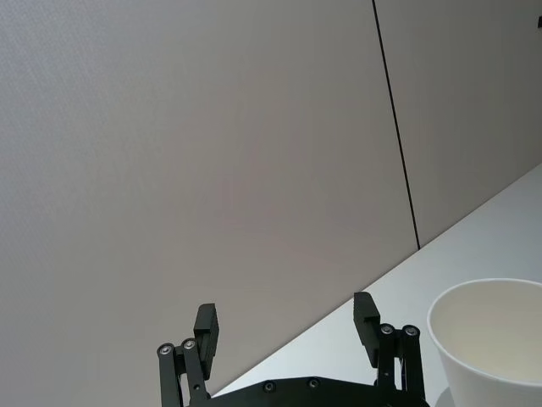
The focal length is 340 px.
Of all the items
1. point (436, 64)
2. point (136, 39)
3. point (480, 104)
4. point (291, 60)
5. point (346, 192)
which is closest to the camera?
point (136, 39)

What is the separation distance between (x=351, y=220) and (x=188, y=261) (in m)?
0.206

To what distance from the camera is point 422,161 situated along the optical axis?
46.8 cm

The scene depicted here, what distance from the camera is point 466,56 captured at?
48.5cm

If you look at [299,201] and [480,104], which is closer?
[299,201]

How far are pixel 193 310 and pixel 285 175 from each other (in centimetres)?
16.6

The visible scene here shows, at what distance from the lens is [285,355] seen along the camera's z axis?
371 mm

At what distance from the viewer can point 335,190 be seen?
39.6cm

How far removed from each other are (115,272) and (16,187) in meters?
0.100

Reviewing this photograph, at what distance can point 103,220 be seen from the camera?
279mm

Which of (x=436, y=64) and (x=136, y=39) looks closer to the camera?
(x=136, y=39)

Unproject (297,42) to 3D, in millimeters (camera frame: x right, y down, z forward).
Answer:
(27, -163, 348)

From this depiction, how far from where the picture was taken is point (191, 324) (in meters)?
0.325

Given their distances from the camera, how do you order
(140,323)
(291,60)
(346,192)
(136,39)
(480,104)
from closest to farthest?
(136,39) < (140,323) < (291,60) < (346,192) < (480,104)

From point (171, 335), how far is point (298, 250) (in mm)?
158

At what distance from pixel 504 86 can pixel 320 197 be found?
1.336 feet

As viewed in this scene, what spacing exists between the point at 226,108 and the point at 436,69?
0.318 m

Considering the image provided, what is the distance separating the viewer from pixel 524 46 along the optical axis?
55.9 centimetres

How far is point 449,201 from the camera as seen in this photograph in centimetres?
51.2

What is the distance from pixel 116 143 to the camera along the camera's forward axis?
277mm

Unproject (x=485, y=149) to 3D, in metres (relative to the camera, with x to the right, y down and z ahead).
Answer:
(0.350, -0.080, 0.543)

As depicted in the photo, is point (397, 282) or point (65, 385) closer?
point (65, 385)

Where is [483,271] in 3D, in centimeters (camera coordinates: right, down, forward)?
(26.9, 9.3, 42.0)
